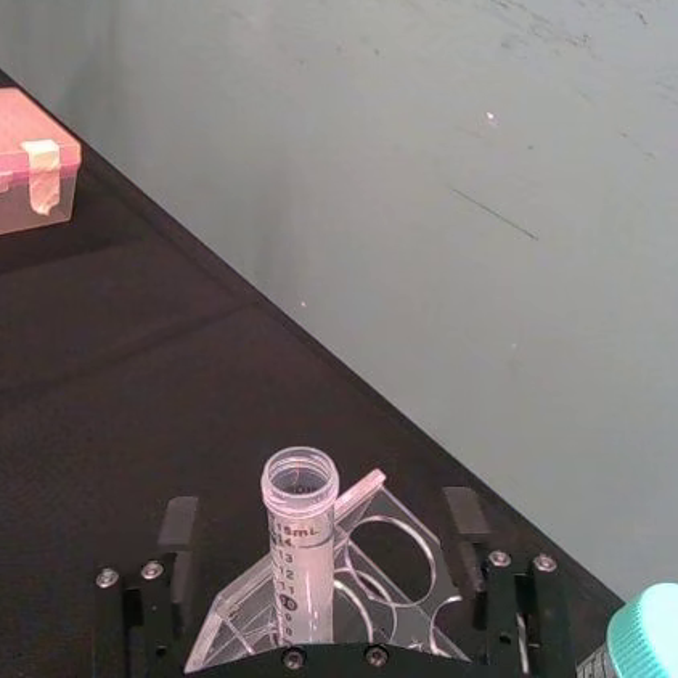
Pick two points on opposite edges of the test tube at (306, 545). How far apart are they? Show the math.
Actual span ≈ 1.6 cm
Opposite edges: (270, 545), (333, 545)
Apparent span = 333 - 270 = 63 px
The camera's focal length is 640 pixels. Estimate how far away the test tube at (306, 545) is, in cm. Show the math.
Distance from the camera = focal length × actual span / apparent span = 640 × 1.6 / 63 = 16.3 cm
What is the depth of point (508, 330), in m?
0.691
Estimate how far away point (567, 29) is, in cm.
56.4
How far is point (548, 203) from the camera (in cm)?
62.1
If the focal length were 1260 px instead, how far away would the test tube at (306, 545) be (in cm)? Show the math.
Distance from the camera = focal length × actual span / apparent span = 1260 × 1.6 / 63 = 32.0 cm
